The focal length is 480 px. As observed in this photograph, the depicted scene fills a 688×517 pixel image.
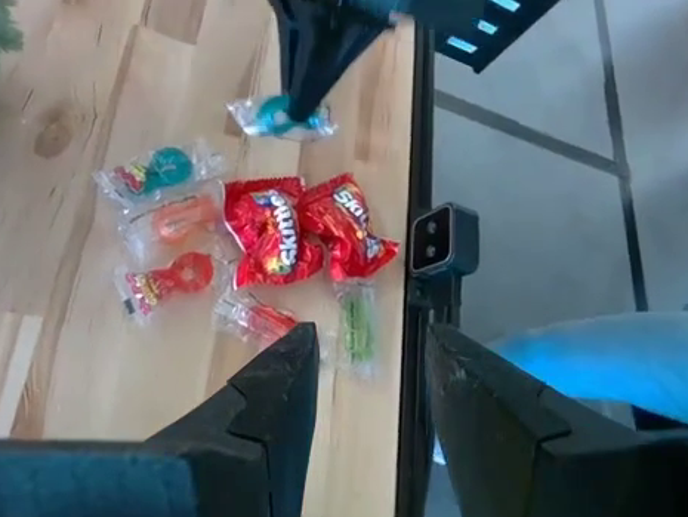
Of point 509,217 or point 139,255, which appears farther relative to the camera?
point 509,217

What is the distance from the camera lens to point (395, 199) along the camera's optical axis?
0.385 metres

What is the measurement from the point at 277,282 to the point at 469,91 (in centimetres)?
165.4

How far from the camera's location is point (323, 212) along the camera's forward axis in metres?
0.330

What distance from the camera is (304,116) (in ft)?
0.994

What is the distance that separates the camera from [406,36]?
0.444 meters

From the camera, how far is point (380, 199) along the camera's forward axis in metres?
0.379

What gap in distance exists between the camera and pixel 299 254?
1.036ft

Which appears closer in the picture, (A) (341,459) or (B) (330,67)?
(B) (330,67)

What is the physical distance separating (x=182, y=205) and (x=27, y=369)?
5.03 inches

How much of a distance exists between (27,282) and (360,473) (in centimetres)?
23.0

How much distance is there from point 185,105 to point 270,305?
5.94 inches

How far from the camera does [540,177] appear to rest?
180.1 centimetres

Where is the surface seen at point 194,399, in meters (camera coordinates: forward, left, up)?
(0.279, 0.088, -0.083)

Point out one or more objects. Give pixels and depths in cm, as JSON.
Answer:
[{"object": "table", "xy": [197, 105], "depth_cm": 33.4}]

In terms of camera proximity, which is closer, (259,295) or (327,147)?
(259,295)

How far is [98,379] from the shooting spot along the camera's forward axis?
260 millimetres

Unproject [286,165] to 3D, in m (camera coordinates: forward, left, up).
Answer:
(0.351, 0.042, 0.068)
